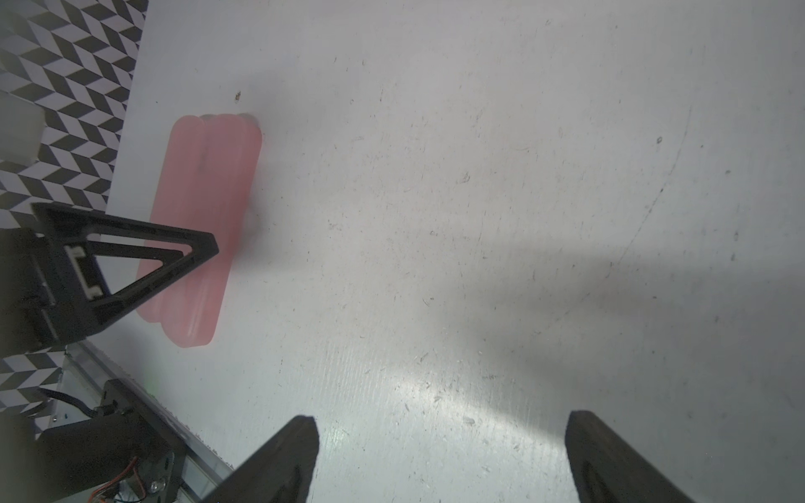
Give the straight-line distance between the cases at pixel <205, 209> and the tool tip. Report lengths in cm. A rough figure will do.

28

